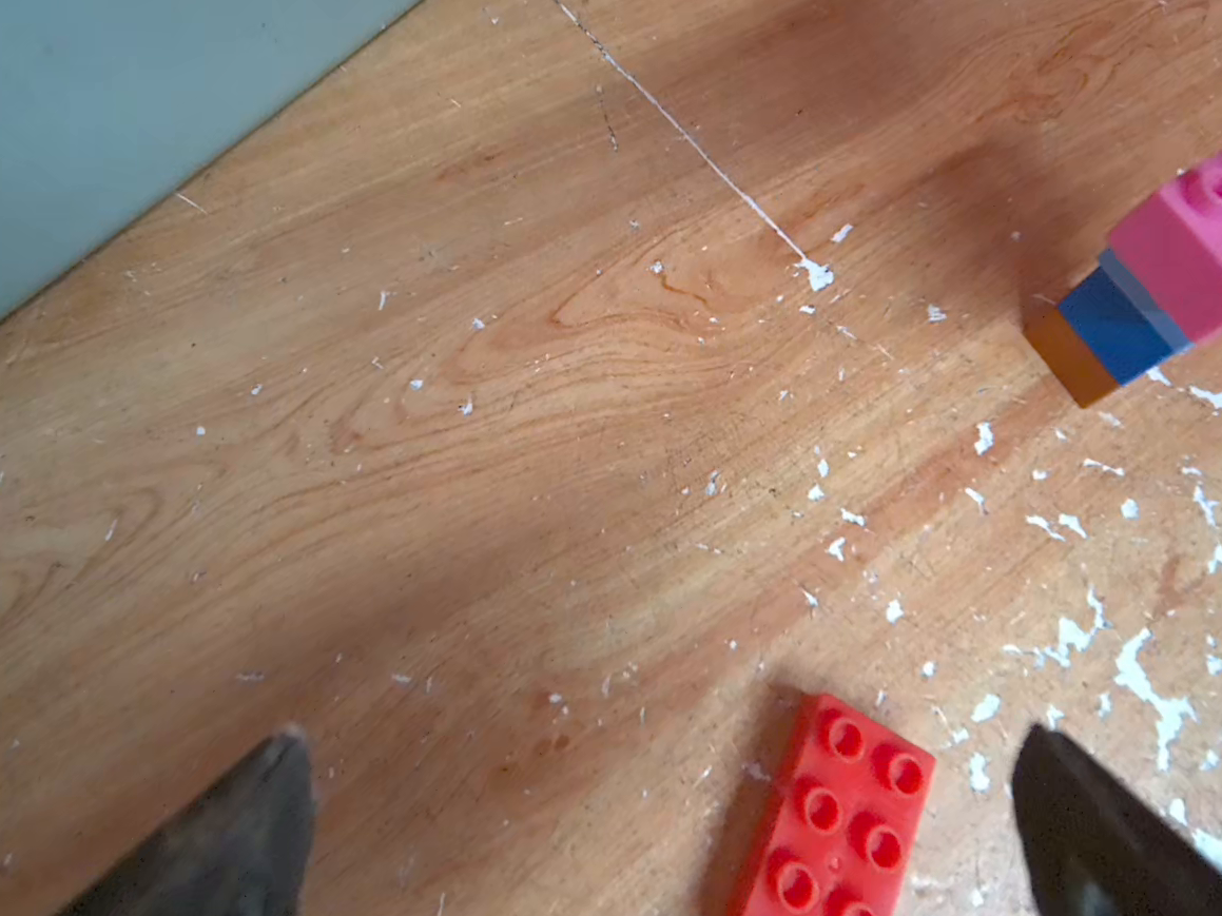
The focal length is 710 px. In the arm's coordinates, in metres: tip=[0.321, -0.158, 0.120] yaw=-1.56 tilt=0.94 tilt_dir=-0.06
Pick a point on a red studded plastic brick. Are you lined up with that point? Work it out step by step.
Red studded plastic brick: at (822, 879)
Where the gripper would land, going straight down: (623, 756)
Error right in the picture ≈ 0.047 m
Error up in the picture ≈ -0.025 m
Picture right, in the arm's axes = (cos(yaw), sin(yaw)) = (cos(-1.56), sin(-1.56)) = (0.011, -1.000)
Picture up, in the arm's axes = (-sin(yaw), cos(yaw)) = (1.000, 0.011)
Move = error right × picture right + error up × picture up = 0.047 × (0.011, -1.000) + (-0.025) × (1.000, 0.011) = (-0.024, -0.047) m
New position = tip + move = (0.321, -0.158) + (-0.024, -0.047) = (0.297, -0.205) m
Distance to move = √((-0.024)² + (-0.047)²) = 0.053 m
Lined up (within 0.02 m)? 0.053 ≥ 0.02, so no
